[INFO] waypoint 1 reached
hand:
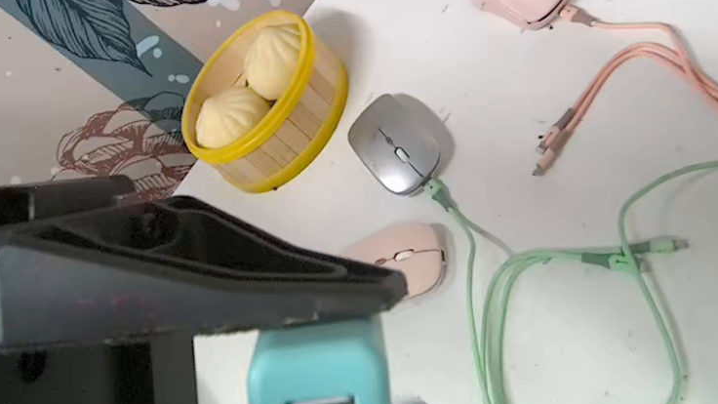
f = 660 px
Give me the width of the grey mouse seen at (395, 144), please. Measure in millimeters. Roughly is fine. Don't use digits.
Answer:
fifty-eight millimetres
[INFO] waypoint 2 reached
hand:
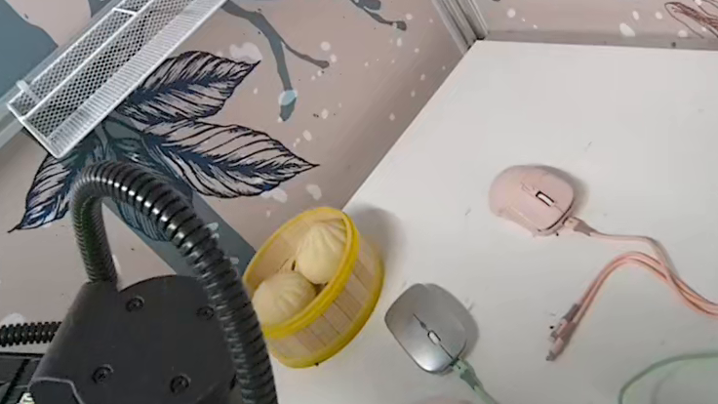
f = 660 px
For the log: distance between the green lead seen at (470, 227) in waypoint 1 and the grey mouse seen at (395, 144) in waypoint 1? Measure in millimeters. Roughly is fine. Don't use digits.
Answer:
ninety-nine millimetres
